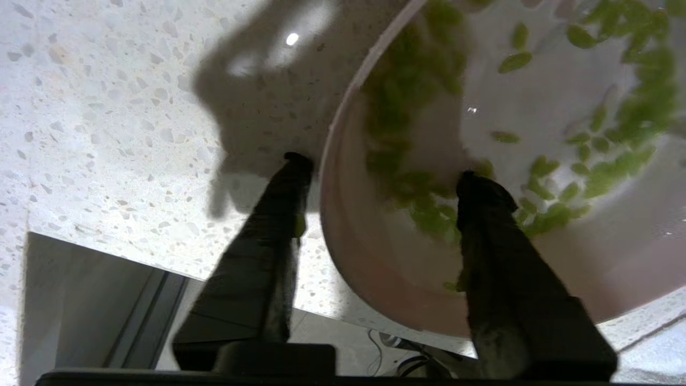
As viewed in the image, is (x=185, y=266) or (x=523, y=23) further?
(x=185, y=266)

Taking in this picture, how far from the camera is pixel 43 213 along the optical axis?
13.4 centimetres

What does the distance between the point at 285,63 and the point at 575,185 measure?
111 millimetres

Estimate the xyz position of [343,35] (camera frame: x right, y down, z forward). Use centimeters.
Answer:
(0.0, -4.6, 10.0)

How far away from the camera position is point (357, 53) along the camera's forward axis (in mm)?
103

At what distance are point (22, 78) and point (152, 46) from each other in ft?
0.140

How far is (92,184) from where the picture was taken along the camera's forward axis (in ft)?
0.418

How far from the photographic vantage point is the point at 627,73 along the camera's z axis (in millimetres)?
106

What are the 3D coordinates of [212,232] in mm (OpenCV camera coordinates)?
(-53, 15, 142)

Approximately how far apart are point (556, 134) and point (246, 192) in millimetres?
111

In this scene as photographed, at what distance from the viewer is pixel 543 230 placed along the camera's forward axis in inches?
5.36

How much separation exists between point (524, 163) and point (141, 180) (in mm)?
138

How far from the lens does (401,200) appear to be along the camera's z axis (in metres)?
0.122

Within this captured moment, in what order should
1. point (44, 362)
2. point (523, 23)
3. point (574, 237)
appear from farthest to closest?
point (44, 362), point (574, 237), point (523, 23)

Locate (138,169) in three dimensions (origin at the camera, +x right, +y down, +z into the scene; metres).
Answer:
(-0.073, -0.010, 0.124)

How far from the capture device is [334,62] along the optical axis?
0.104 metres

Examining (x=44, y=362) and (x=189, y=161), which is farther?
(x=44, y=362)

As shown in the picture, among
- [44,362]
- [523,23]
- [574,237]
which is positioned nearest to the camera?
[523,23]

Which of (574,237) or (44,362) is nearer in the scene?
(574,237)

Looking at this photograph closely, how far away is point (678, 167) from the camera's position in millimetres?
118

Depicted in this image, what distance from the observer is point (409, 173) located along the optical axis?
11.9cm

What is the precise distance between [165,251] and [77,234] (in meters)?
0.034

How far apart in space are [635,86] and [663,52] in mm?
10
